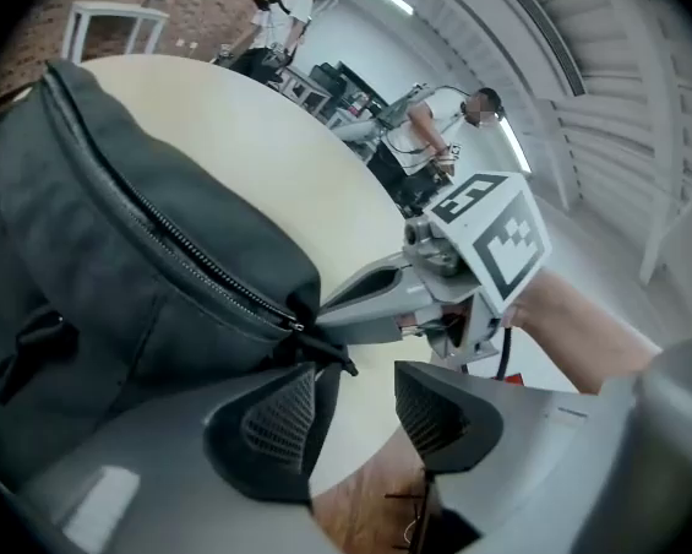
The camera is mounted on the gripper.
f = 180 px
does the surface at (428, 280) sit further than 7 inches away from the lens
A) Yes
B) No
B) No
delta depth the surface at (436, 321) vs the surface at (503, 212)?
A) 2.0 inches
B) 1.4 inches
A) 2.0 inches
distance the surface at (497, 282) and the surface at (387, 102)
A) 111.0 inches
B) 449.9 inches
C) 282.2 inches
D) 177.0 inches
D) 177.0 inches
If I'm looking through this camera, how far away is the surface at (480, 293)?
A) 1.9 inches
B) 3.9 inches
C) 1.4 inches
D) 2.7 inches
B) 3.9 inches
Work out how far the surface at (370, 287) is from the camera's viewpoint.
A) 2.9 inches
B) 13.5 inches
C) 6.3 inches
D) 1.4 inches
C) 6.3 inches
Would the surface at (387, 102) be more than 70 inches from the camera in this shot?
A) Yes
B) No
A) Yes
